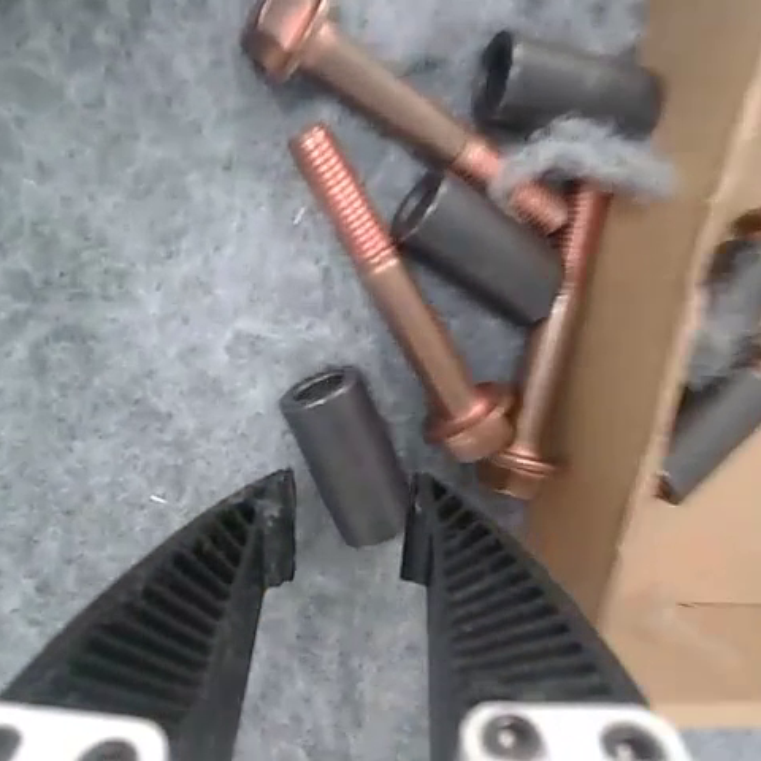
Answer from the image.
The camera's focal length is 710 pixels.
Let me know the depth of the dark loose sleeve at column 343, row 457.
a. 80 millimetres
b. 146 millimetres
b

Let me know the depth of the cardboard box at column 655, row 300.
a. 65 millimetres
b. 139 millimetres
b

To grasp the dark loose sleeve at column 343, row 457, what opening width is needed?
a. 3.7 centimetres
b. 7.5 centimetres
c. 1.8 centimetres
c

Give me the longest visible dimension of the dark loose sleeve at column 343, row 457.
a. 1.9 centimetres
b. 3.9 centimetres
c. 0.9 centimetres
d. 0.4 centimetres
b

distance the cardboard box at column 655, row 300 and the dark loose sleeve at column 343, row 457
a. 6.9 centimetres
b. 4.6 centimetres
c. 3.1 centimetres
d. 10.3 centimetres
a

